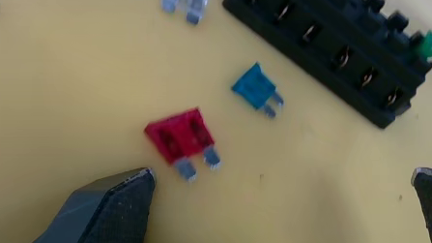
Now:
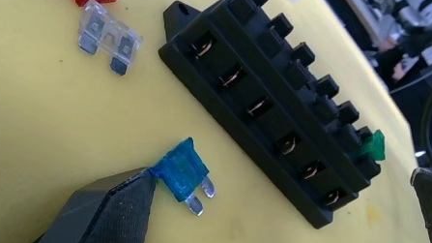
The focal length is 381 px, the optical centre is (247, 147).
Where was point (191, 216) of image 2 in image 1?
[265, 119]
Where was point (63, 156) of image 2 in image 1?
[169, 84]
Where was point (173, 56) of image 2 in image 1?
[234, 4]
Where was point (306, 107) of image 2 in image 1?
[352, 23]
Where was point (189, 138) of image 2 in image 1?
[257, 64]
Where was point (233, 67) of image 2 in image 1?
[283, 2]
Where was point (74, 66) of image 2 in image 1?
[164, 24]
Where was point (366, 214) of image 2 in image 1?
out of view
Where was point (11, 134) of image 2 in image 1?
[135, 73]
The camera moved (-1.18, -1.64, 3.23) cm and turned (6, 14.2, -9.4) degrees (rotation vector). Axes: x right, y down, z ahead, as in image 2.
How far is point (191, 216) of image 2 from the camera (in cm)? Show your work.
Match in image 1: (265, 119)
Lens distortion: small
Corrected for the turn = (265, 119) rotated by (-6, -14.2, 9.4) degrees = (171, 154)
Parallax in y = 154 - 216 = -62 px
Pixels from centre = 154 - 147 = 7 px
Depth = (focal length * move down - pixels from centre * move ahead) / parallax = (381 * (-1.64) - 7 * 3.23) / (-62) = (-624.84 - 22.61) / (-62) = -647.45 / (-62) = 10.4 cm
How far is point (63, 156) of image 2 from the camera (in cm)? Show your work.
Match in image 1: (169, 84)
Lens distortion: small
Corrected for the turn = (169, 84) rotated by (-6, -14.2, 9.4) degrees = (75, 100)
Parallax in y = 100 - 156 = -56 px
Pixels from centre = 100 - 147 = -47 px
Depth = (focal length * move down - pixels from centre * move ahead) / parallax = (381 * (-1.64) - (-47) * 3.23) / (-56) = (-624.84 - (-151.81)) / (-56) = -473.03 / (-56) = 8.4 cm
